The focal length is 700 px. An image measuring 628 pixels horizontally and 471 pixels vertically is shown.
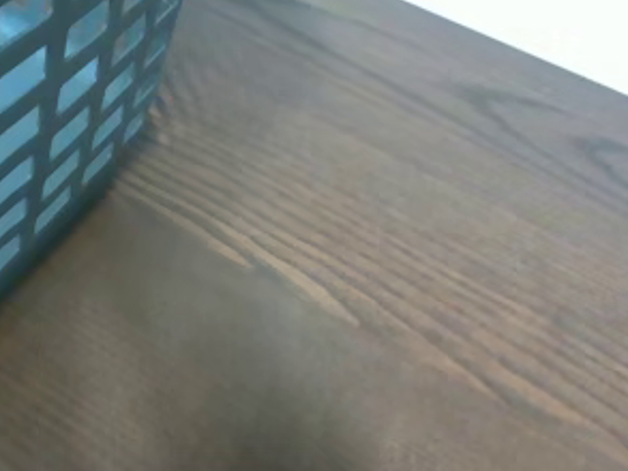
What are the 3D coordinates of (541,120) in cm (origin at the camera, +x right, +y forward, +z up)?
(15.5, 53.3, 7.9)

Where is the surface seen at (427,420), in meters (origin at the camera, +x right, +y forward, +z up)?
(0.050, 0.330, -0.085)

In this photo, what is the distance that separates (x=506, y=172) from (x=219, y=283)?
224 millimetres

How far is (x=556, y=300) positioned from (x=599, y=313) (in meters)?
0.03

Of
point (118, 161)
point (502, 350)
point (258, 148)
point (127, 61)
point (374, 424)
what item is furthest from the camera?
point (258, 148)

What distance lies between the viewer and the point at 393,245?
402mm

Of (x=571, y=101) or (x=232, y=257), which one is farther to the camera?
(x=571, y=101)

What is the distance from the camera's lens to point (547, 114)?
0.54 m

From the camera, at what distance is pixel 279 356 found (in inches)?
12.89

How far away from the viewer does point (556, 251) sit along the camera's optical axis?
0.44 meters

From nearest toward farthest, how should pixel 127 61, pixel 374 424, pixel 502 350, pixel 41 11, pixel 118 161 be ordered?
pixel 41 11, pixel 127 61, pixel 374 424, pixel 118 161, pixel 502 350

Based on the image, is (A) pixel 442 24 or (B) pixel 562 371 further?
(A) pixel 442 24

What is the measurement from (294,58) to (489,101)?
0.470 feet

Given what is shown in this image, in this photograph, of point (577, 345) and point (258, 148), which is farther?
point (258, 148)

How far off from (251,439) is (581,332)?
0.20 m

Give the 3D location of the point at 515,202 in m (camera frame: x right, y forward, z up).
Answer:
(0.120, 0.460, 0.019)

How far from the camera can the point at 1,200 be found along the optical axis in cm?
22.5

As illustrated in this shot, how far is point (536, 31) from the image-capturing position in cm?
59.4

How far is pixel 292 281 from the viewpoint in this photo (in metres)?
0.36

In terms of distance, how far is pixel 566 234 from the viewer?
45.4 cm

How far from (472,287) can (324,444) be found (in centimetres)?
13.7

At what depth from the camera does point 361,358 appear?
13.45 inches

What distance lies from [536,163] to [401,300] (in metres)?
0.18
